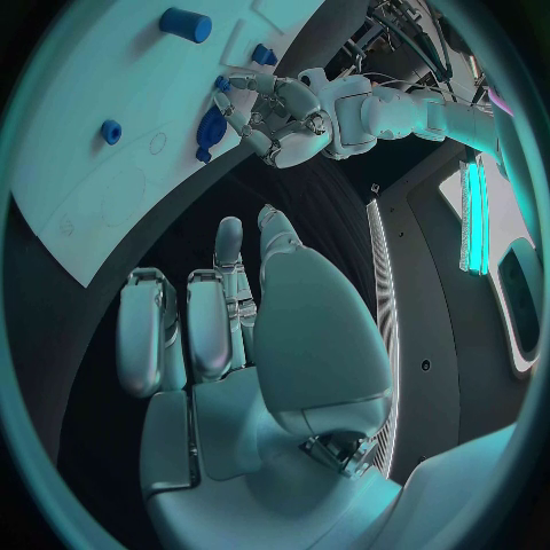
Compute the depth of the spot at pixel <159, 245> in camera coordinates. (in m) Just the number.
=> 0.27
Can you tell how far the spot at pixel <322, 225> is from the camera (m)? Just the number.
=> 1.27
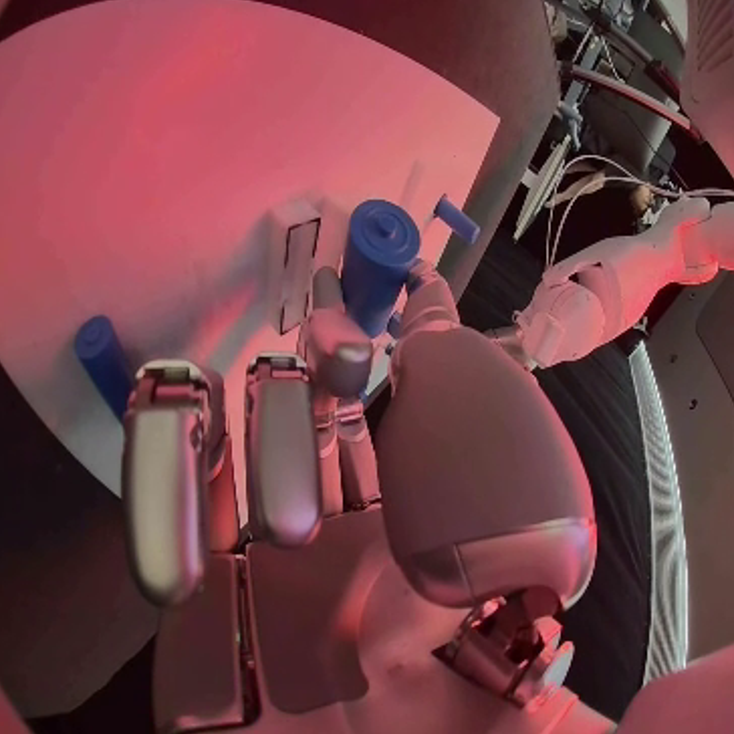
Compute the depth of the spot at pixel <620, 432> in camera coordinates. (in m) Just the number.
=> 1.46
Can you tell how far the spot at pixel <390, 194> is from the camera (m)? Just the number.
=> 0.16
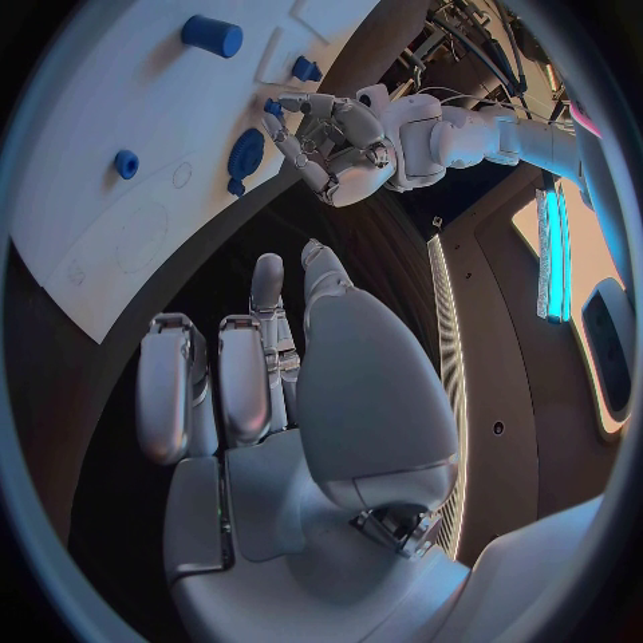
Compute the depth of the spot at pixel <247, 180> in camera coordinates. (in m) Just the number.
=> 0.25
Can you tell how far the spot at pixel <385, 197> is from the camera (m)? Just the number.
=> 1.92
